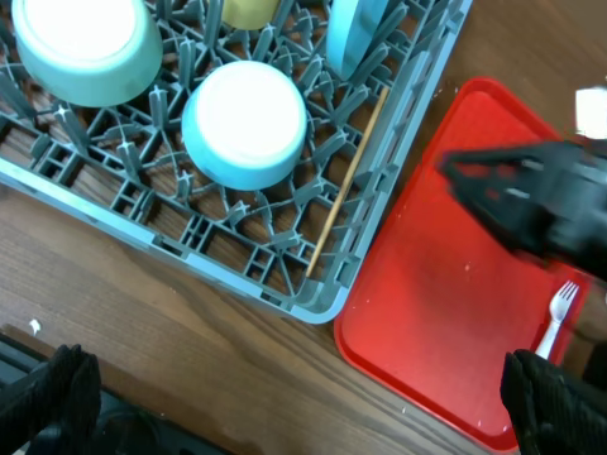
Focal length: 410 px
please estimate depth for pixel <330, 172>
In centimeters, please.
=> Roughly 46.3 centimeters.
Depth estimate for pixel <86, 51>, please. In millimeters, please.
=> That's 314 millimeters.
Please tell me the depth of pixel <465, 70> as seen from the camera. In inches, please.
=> Estimated at 21.4 inches.
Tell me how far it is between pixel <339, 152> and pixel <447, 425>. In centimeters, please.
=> approx 34.4 centimeters
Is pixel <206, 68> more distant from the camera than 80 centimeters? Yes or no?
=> No.
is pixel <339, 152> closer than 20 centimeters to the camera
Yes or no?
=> No.
